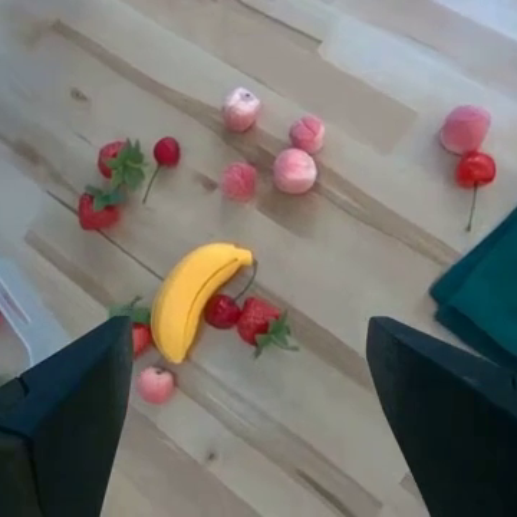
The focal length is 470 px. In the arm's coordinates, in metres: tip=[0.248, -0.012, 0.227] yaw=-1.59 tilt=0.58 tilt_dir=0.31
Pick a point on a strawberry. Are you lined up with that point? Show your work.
Strawberry: pixel (264, 331)
Where the gripper would land: (304, 342)
Gap right in the image ≈ -0.025 m
Gap up in the image ≈ 0.009 m
Image right, in the arm's axes = (cos(yaw), sin(yaw)) = (cos(-1.59), sin(-1.59)) = (-0.019, -1.000)
Image up, in the arm's axes = (-sin(yaw), cos(yaw)) = (1.000, -0.019)
Move = gap right * image right + gap up * image up = -0.025 * (-0.019, -1.000) + 0.009 * (1.000, -0.019) = (0.009, 0.025) m
Goal = tip + move = (0.248, -0.012) + (0.009, 0.025) = (0.257, 0.013) m
Length of the move = sqrt(0.009^2 + 0.025^2) = 0.027 m
Lined up (within 0.02 m)? 0.027 >= 0.02, so no
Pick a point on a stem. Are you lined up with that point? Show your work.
Stem: pixel (241, 293)
Where the gripper would land: (304, 342)
Gap right in the image ≈ -0.045 m
Gap up in the image ≈ 0.037 m
Image right, in the arm's axes = (cos(yaw), sin(yaw)) = (cos(-1.59), sin(-1.59)) = (-0.019, -1.000)
Image up, in the arm's axes = (-sin(yaw), cos(yaw)) = (1.000, -0.019)
Move = gap right * image right + gap up * image up = -0.045 * (-0.019, -1.000) + 0.037 * (1.000, -0.019) = (0.038, 0.044) m
Goal = tip + move = (0.248, -0.012) + (0.038, 0.044) = (0.286, 0.032) m
Length of the move = sqrt(0.038^2 + 0.044^2) = 0.058 m
Lined up (within 0.02 m)? 0.058 >= 0.02, so no
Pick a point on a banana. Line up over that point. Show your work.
Banana: pixel (207, 267)
Where the gripper would land: (304, 342)
Gap right in the image ≈ -0.064 m
Gap up in the image ≈ 0.053 m
Image right, in the arm's axes = (cos(yaw), sin(yaw)) = (cos(-1.59), sin(-1.59)) = (-0.019, -1.000)
Image up, in the arm's axes = (-sin(yaw), cos(yaw)) = (1.000, -0.019)
Move = gap right * image right + gap up * image up = -0.064 * (-0.019, -1.000) + 0.053 * (1.000, -0.019) = (0.054, 0.063) m
Goal = tip + move = (0.248, -0.012) + (0.054, 0.063) = (0.302, 0.051) m
Length of the move = sqrt(0.054^2 + 0.063^2) = 0.083 m
Lined up before the move (within 0.02 m)? 0.083 >= 0.02, so no
